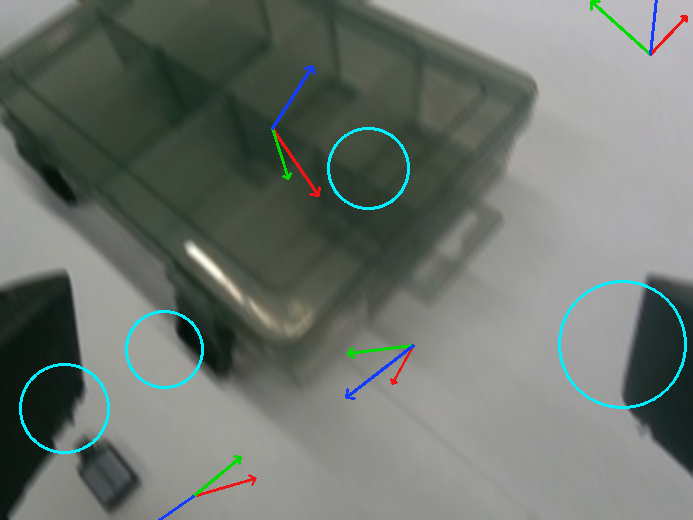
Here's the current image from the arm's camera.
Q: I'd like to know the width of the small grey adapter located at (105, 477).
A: 1.5 centimetres.
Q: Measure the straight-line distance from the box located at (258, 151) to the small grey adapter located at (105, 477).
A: 14.5 centimetres.
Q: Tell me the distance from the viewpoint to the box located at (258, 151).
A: 24.7 centimetres.
